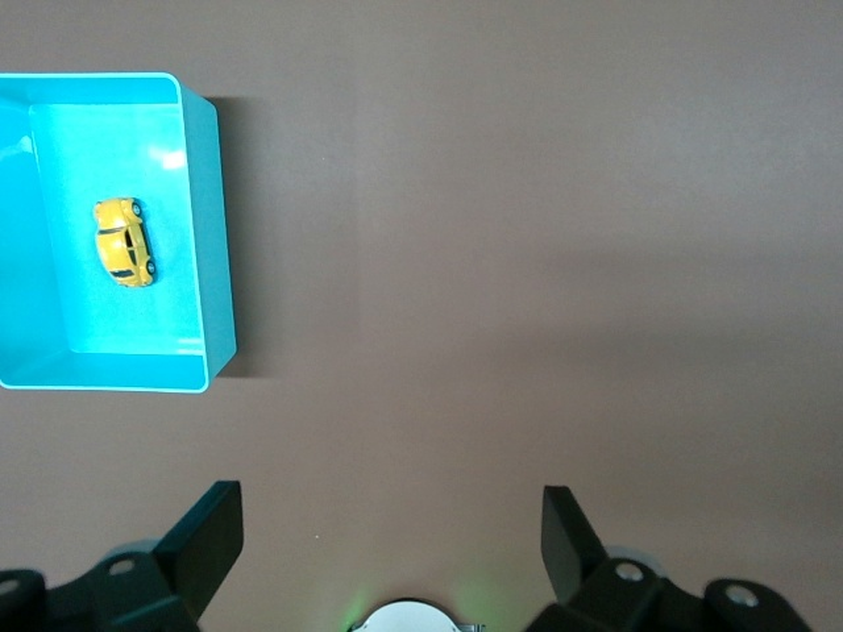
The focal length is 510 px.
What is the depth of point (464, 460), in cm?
66.7
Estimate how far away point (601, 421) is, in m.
0.65
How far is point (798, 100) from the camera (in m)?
0.55
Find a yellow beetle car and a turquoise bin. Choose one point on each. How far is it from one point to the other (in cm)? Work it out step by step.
Yellow beetle car: pixel (121, 240), depth ≈ 58.2 cm
Turquoise bin: pixel (86, 138), depth ≈ 59.2 cm
Offset in the image plane ≈ 13.0 cm
Depth offset = 59.2 − 58.2 = 1.0 cm
Total distance = √(offset in the image plane² + depth offset²) = √(13.0² + 1.0²) = 13.0 cm
